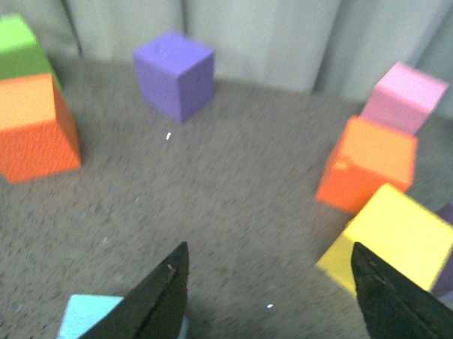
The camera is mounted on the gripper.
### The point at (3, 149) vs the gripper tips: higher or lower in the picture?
higher

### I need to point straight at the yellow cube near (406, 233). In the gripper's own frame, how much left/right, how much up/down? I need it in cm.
right: 10.7 centimetres, then down: 6.4 centimetres

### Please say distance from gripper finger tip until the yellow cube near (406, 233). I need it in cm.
15.1 centimetres

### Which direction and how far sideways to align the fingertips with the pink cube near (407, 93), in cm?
right: 17.0 centimetres

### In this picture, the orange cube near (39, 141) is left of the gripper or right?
left

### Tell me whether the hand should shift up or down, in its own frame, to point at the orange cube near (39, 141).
down

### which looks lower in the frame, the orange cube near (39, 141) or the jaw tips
the jaw tips

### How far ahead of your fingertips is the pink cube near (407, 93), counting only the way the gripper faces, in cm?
24.6 centimetres

